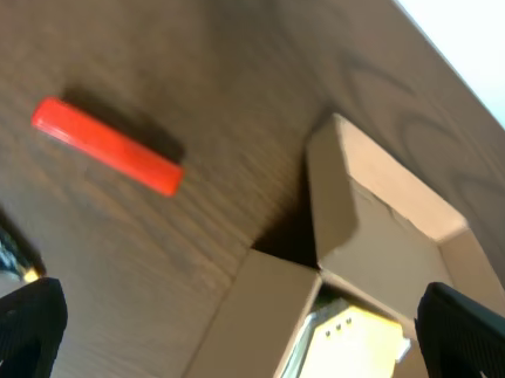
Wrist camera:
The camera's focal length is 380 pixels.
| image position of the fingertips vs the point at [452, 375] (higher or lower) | higher |
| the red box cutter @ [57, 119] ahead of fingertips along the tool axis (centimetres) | 14.9 |
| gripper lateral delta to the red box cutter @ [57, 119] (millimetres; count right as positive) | -110 |
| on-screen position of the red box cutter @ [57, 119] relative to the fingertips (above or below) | above |
